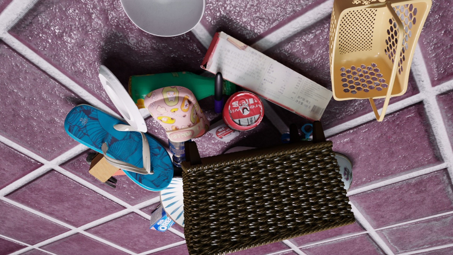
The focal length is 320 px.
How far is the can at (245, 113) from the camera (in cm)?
65.8
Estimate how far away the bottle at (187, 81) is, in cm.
65.6
